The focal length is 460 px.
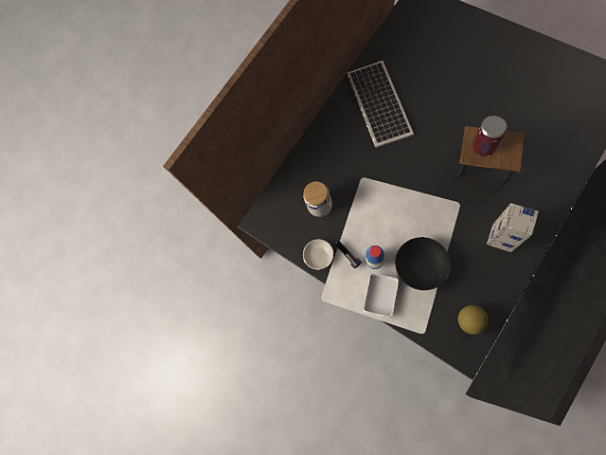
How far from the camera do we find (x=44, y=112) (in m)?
2.526

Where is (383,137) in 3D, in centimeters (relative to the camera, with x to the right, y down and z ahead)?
(26.4, -29.1, 149.8)

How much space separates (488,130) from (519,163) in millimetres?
169

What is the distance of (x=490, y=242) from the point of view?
1.339 m

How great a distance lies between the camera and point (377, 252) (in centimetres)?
128.5

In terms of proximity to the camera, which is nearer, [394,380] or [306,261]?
[306,261]

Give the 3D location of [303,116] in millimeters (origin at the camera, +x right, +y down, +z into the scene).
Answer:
(2, -405, 1673)

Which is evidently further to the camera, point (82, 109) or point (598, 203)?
point (82, 109)

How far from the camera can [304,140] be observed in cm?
155.6

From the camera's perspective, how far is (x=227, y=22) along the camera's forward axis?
251.9cm

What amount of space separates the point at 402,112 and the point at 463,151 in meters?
0.277

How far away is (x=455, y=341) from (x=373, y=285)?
27.8 centimetres

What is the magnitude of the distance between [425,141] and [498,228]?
393mm

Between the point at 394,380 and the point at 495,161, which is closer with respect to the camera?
the point at 495,161

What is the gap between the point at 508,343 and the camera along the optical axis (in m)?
1.634

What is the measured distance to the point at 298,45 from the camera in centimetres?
137.7

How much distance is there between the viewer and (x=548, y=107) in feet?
4.801
